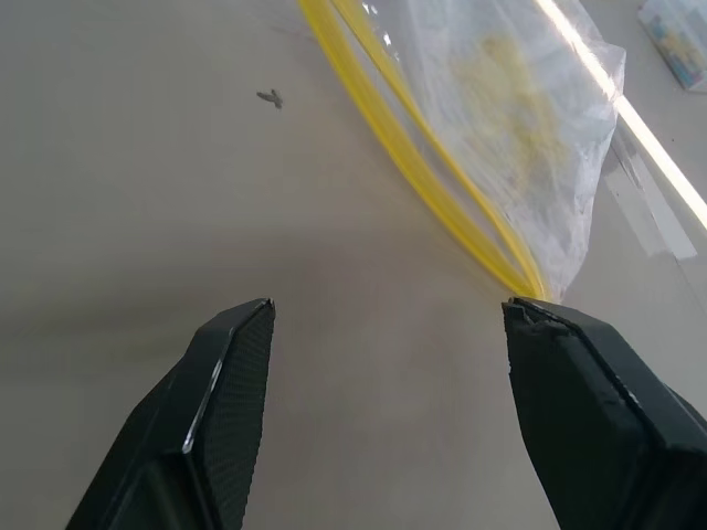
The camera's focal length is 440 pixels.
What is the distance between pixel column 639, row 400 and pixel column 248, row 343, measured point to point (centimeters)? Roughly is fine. 6 centimeters
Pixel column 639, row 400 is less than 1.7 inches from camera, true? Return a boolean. False
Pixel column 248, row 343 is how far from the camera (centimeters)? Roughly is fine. 8 centimeters
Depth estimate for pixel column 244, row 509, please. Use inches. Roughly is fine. 3 inches
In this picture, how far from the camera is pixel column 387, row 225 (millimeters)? 142 millimeters
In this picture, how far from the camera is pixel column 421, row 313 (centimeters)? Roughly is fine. 13 centimeters
